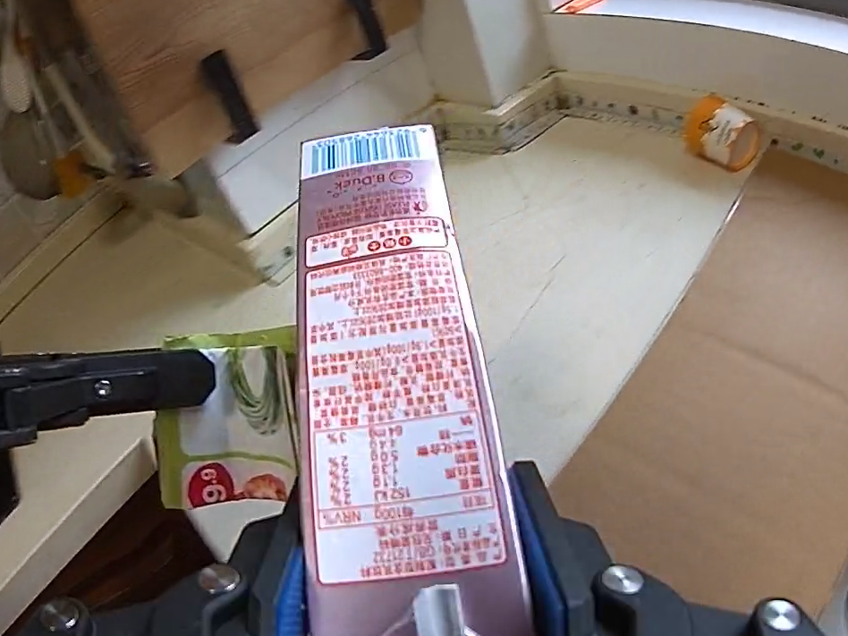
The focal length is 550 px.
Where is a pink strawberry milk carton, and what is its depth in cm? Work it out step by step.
Location: (389, 361)
Edges: (298, 431), (492, 400)
Span in pixels = √((492 − 298)² + (431 − 400)²) = 196 px
Actual span ≈ 3.8 cm
Distance = focal length × actual span ÷ span in pixels = 550 × 3.8 ÷ 196 = 10.7 cm
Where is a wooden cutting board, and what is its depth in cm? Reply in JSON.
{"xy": [246, 12], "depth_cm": 34.6}
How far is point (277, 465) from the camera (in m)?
0.17
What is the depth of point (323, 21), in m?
0.41
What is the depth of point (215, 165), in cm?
44.0
